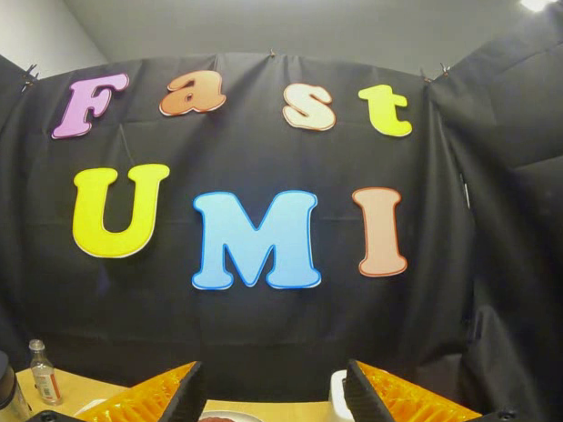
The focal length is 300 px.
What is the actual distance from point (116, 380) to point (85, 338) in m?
0.175

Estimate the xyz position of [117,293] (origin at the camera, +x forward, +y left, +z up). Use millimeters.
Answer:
(702, 470, -254)

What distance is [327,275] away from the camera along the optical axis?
0.795m

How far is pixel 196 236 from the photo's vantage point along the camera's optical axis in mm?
781

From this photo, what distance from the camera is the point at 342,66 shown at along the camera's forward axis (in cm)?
112.9

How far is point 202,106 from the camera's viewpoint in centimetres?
90.5

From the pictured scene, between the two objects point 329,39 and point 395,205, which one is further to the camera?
point 329,39

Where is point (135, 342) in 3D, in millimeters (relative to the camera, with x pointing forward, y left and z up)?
(671, 421, -413)

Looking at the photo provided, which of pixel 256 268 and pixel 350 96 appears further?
pixel 350 96

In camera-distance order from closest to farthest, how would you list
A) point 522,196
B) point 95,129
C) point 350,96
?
point 522,196 < point 95,129 < point 350,96

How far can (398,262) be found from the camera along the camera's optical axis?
32.62 inches

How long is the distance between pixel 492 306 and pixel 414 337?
285 millimetres

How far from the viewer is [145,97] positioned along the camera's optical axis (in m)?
0.887

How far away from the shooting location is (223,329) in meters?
0.711

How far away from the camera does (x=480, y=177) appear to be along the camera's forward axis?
83.5 centimetres

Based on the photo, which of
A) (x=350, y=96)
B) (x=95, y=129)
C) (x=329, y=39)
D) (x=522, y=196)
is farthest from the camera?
(x=329, y=39)

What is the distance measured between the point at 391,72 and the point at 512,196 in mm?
853

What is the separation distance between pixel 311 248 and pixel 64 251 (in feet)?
2.507

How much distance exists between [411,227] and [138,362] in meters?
0.970

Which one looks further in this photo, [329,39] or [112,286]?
[329,39]

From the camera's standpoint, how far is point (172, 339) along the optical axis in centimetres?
68.6

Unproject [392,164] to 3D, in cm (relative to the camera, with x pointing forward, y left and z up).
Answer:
(95.6, -38.6, 19.3)

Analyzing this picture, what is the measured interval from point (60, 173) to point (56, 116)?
0.944ft
